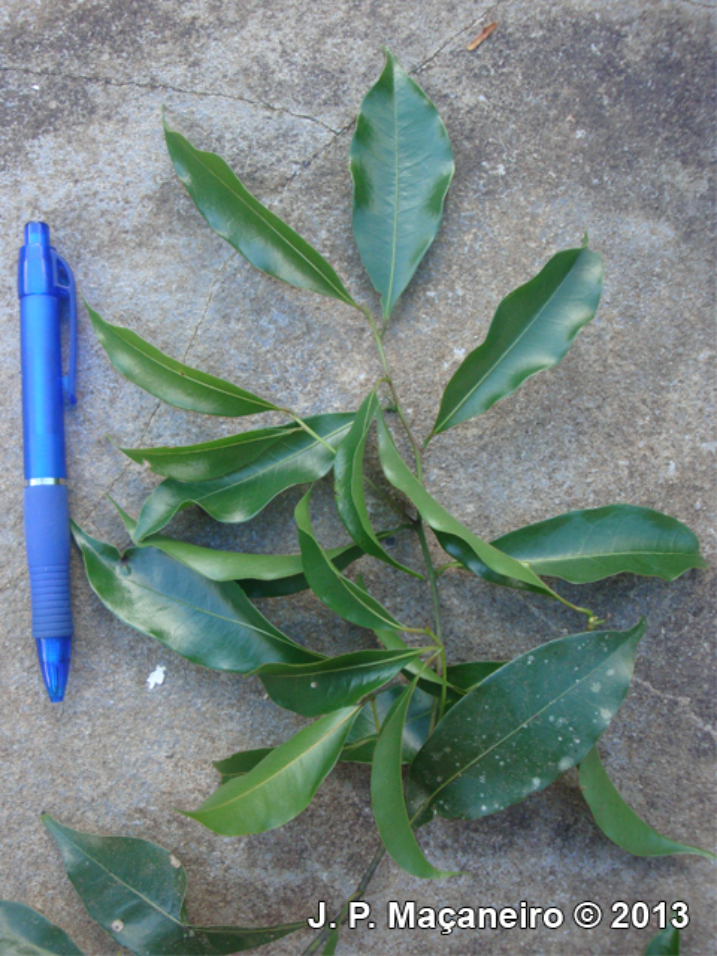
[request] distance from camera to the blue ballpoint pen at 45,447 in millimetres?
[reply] 296 mm.
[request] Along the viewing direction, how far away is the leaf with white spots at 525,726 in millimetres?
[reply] 265 mm.
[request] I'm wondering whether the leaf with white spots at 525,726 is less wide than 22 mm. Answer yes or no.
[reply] No.
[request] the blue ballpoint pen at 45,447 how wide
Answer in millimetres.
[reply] 12 mm.
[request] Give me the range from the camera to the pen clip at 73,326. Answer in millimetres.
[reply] 304 mm.
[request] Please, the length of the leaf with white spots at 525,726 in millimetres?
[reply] 81 mm.
